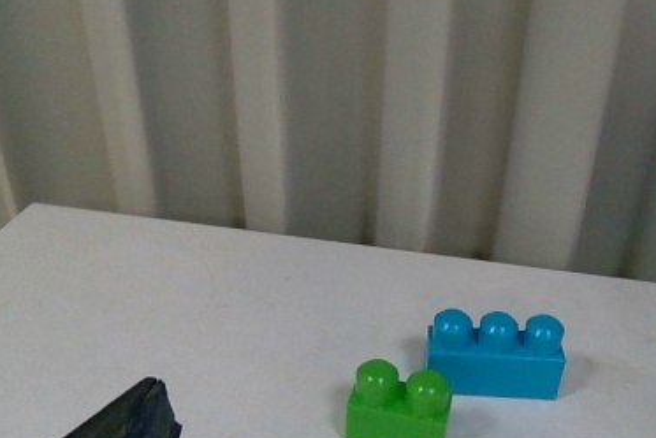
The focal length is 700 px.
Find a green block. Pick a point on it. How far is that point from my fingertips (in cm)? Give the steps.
Where the fingertips would meet: at (459, 401), depth ≈ 10.2 cm
Green block: at (396, 417), depth ≈ 43.6 cm
Forward = object depth − fingertip depth = 43.6 − 10.2 = 33.4 cm
Right of the fingertips ≈ -0.5 cm
Down from the fingertips ≈ 7.0 cm
Distance = √(forward² + right² + down²) = √(33.4² + (-0.5)² + 7.0²) = 34.1 cm
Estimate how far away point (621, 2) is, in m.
0.556
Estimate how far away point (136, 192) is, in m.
0.721
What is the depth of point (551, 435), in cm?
48.0
